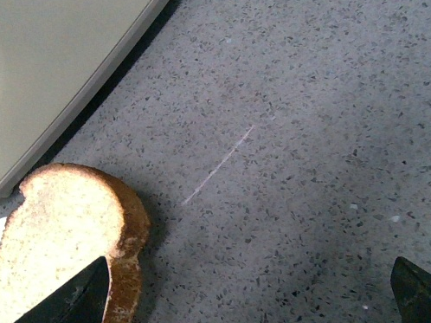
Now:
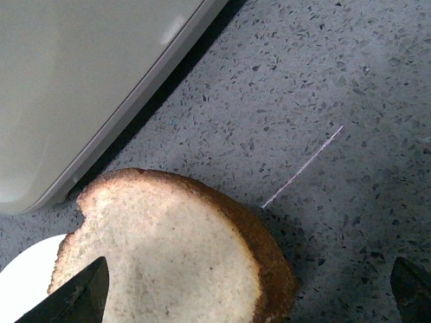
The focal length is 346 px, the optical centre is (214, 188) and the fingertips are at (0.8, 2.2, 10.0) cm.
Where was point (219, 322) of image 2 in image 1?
[105, 246]
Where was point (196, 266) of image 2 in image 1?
[93, 217]
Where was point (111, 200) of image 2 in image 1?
[43, 185]
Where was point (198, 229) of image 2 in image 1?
[95, 196]
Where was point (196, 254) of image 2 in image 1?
[94, 210]
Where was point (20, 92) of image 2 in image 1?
out of view
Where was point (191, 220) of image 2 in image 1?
[91, 191]
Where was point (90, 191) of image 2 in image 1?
[29, 180]
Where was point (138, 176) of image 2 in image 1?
[61, 167]
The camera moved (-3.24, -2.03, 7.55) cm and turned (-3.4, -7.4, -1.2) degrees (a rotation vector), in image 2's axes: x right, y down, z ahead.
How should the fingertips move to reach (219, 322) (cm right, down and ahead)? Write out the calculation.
Match in image 1: (105, 246)
Lens distortion: small
Corrected for the turn = (105, 246) rotated by (3.4, 7.4, 1.2) degrees = (152, 222)
Disparity in y = 222 - 322 = -100 px
Pixels from centre = 222 - 188 = 34 px
Depth = (focal length * move down - pixels from centre * move ahead) / disparity = (346 * (-2.03) - 34 * 7.55) / (-100) = (-702.38 - 256.7) / (-100) = -959.08 / (-100) = 9.6 cm
Right of the camera = (x - centre x) * depth / focal length = (219 - 214) * 9.6 / 346 = 0.1 cm
Down from the camera = (y - centre y) * depth / focal length = (322 - 188) * 9.6 / 346 = 3.7 cm
Offset = (right, down, depth) - fingertips = (0.1, 3.7, 9.6) - (0.8, 2.2, 10.0) = (-0.7, 1.5, -0.4) cm
Between the fingers? maybe
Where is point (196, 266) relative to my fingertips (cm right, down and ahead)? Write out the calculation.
Match in image 1: (93, 217)
Lens distortion: small
Corrected for the turn = (93, 217) rotated by (3.4, 7.4, 1.2) degrees = (141, 194)
Disparity in y = 194 - 266 = -72 px
Pixels from centre = 194 - 188 = 6 px
Depth = (focal length * move down - pixels from centre * move ahead) / disparity = (346 * (-2.03) - 6 * 7.55) / (-72) = (-702.38 - 45.3) / (-72) = -747.68 / (-72) = 10.4 cm
Right of the camera = (x - centre x) * depth / focal length = (196 - 214) * 10.4 / 346 = -0.5 cm
Down from the camera = (y - centre y) * depth / focal length = (266 - 188) * 10.4 / 346 = 2.3 cm
Offset = (right, down, depth) - fingertips = (-0.5, 2.3, 10.4) - (0.8, 2.2, 10.0) = (-1.3, 0.1, 0.4) cm
Between the fingers? yes
